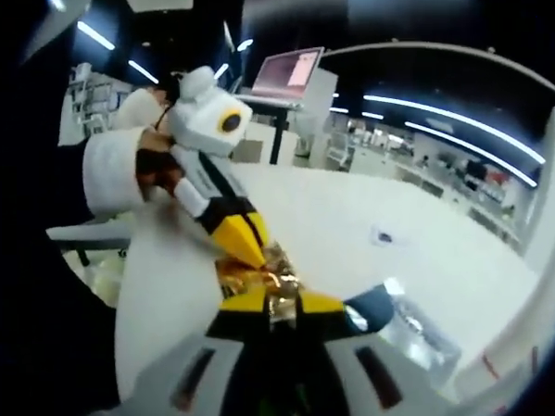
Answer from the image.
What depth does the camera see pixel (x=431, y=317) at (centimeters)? Its depth is about 12.6 cm.
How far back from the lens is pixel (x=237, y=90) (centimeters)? It's 117.1 cm away.
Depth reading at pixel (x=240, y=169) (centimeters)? Roughly 44.3 cm from the viewpoint.
